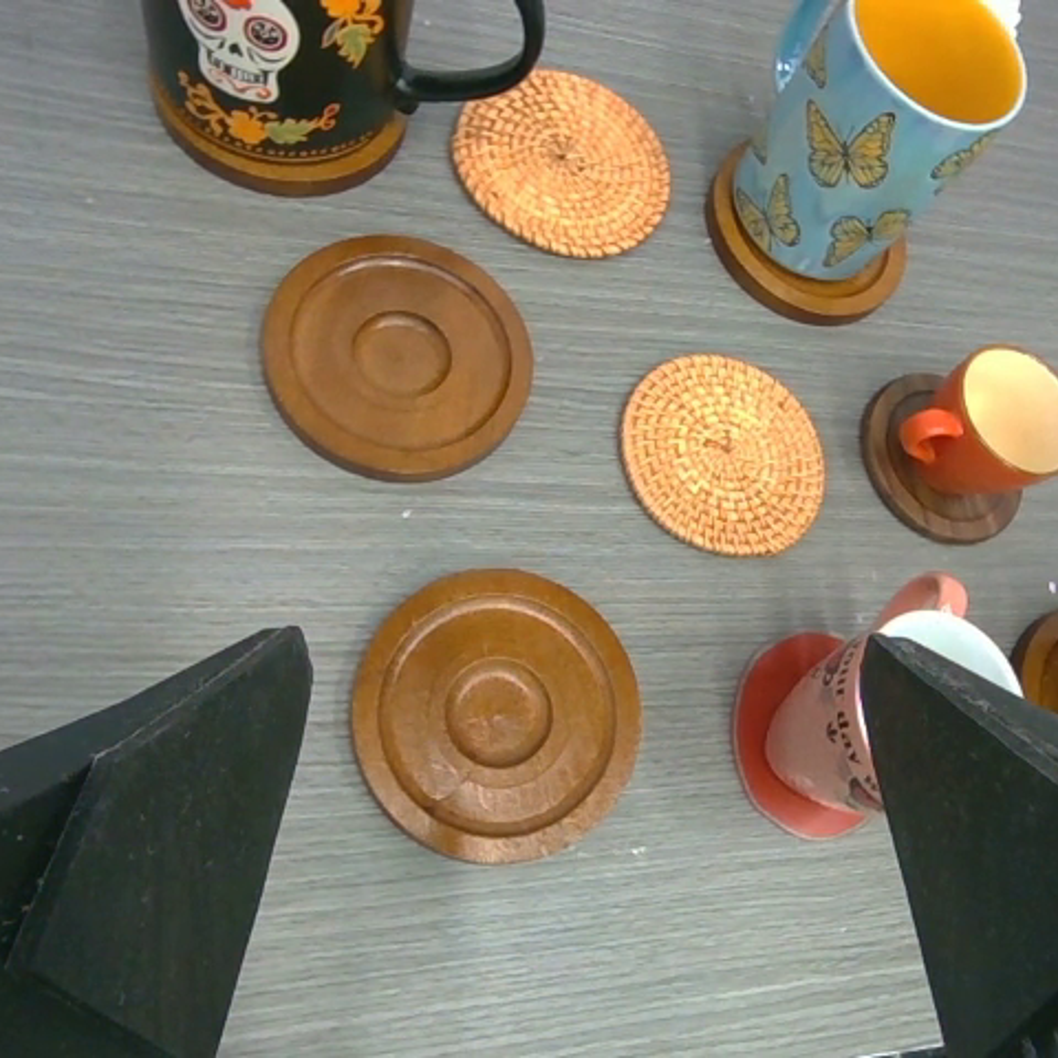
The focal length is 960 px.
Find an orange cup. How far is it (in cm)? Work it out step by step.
Position in the image: (992, 439)
Edge pixels: (939, 491), (1054, 375)
Apparent span = sqrt((1054 - 939)^2 + (491 - 375)^2) = 163 px
Real span ≈ 7.1 cm
Distance from the camera = focal length * real span / apparent span = 960 * 7.1 / 163 = 41.8 cm
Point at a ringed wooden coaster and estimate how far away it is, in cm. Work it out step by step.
Position in the image: (499, 721)
Edge pixels: (497, 569), (497, 862)
Apparent span = 862 - 569 = 293 px
Real span ≈ 10.8 cm
Distance from the camera = focal length * real span / apparent span = 960 * 10.8 / 293 = 35.4 cm
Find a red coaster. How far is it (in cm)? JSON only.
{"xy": [783, 662], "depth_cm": 40.3}
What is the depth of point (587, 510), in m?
0.403
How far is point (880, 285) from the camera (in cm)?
48.1
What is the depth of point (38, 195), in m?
0.374
